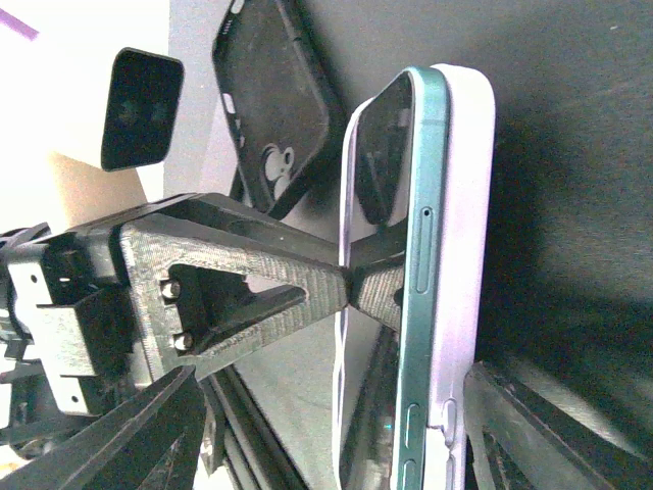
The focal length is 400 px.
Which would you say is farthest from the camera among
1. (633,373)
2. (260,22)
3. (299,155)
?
(260,22)

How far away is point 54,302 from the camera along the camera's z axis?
0.418 feet

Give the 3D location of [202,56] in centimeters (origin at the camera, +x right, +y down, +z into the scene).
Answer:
(-11.5, -18.2, 38.2)

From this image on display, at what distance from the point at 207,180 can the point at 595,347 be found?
0.339 m

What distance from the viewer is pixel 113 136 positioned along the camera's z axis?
134mm

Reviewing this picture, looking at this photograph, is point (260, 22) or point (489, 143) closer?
point (489, 143)

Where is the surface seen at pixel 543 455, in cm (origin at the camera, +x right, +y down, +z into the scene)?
(3.4, 3.2, 6.1)

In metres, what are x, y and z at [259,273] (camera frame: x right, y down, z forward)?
(-0.022, 0.009, 0.139)

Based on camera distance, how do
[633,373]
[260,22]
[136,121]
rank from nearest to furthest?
[633,373] < [136,121] < [260,22]

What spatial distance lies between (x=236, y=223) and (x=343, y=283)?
0.059 m

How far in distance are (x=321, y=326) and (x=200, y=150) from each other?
10.49 inches

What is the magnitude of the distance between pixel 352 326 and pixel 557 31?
4.18 inches

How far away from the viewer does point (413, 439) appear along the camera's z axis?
0.096 m

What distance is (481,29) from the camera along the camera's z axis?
0.114m

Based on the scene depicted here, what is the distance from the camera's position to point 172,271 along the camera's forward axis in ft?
0.465

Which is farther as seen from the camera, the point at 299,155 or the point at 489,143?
the point at 299,155

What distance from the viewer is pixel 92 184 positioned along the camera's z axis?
0.149 meters

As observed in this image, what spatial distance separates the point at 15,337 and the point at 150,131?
11.1cm

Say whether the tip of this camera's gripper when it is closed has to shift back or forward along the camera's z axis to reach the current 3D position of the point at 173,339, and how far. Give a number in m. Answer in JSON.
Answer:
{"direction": "forward", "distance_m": 0.049}

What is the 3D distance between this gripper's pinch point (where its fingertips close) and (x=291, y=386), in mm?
143

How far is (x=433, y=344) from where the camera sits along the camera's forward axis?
9.3 centimetres

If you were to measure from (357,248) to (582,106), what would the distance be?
0.076 m

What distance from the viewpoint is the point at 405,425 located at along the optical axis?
0.096 metres

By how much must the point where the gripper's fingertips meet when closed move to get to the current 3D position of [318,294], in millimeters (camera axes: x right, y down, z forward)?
(-4, -16, 46)

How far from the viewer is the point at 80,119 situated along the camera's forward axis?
130 millimetres

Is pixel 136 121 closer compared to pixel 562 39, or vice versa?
pixel 562 39

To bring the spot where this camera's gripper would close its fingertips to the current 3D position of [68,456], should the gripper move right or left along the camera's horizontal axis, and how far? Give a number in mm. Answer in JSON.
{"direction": "left", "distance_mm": 38}
